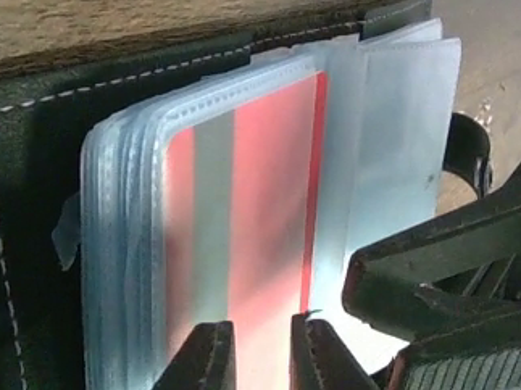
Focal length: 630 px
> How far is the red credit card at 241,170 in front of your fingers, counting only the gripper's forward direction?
2.3 centimetres.
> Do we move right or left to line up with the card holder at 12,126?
Left.
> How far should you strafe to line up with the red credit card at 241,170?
Left 0.4 centimetres.
